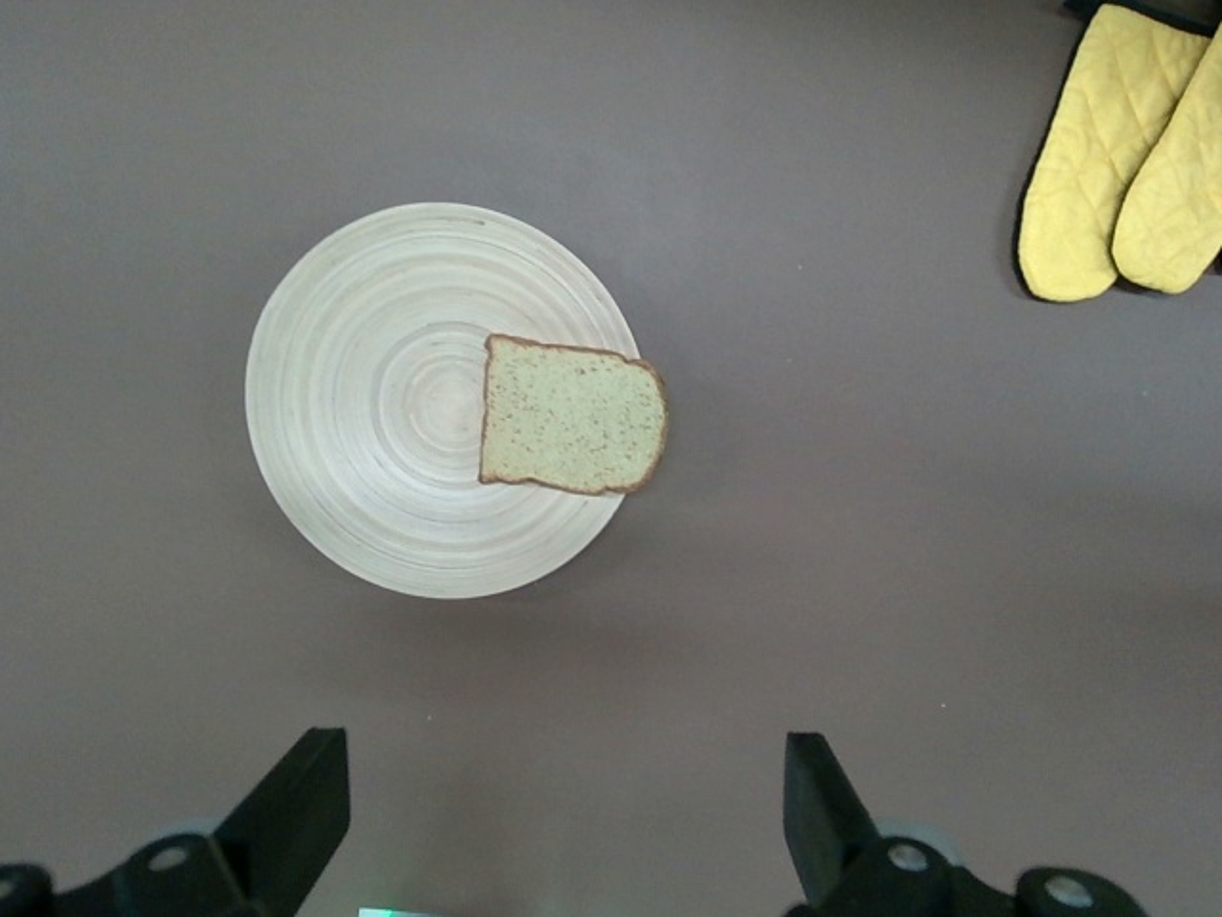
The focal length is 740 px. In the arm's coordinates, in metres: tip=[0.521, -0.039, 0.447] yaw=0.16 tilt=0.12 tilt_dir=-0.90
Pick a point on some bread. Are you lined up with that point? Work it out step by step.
Bread: pixel (575, 415)
Spot straight below the gripper: (572, 447)
Offset right in the image: about 0.003 m
Offset up in the image: about 0.024 m
Image right, in the arm's axes = (cos(yaw), sin(yaw)) = (cos(0.16), sin(0.16)) = (0.987, 0.159)
Image up, in the arm's axes = (-sin(yaw), cos(yaw)) = (-0.159, 0.987)
Move = offset right * image right + offset up * image up = 0.003 * (0.987, 0.159) + 0.024 * (-0.159, 0.987) = (-0.001, 0.024) m
Goal = tip + move = (0.521, -0.039) + (-0.001, 0.024) = (0.520, -0.015) m
Distance to move = sqrt((-0.001)^2 + 0.024^2) = 0.024 m
Lined up (within 0.02 m)? 0.024 >= 0.02, so no
